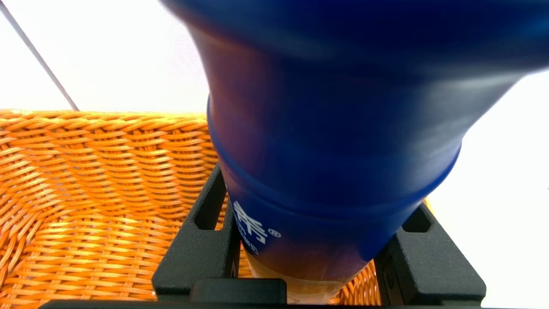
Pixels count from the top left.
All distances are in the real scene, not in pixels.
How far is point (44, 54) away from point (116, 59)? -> The straight-line distance between point (44, 54) and point (116, 59) is 3.6 cm.
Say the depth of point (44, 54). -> The range from the camera to point (44, 54) is 14.7 cm.
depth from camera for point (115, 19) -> Point (115, 19) has a depth from the camera of 13.4 cm.
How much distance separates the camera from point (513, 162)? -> Seen from the camera, point (513, 162) lies at a depth of 24.1 cm.
